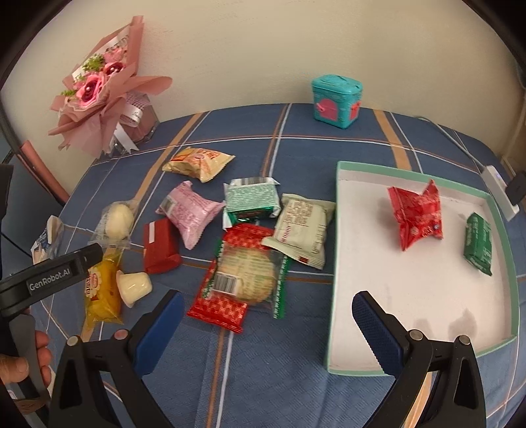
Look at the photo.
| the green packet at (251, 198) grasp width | 6.1 cm |
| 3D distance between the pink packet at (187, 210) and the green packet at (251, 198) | 7.4 cm |
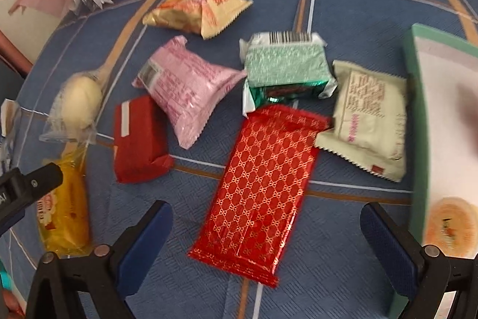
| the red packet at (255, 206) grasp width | 5.2 cm |
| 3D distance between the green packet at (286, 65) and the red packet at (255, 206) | 9.5 cm |
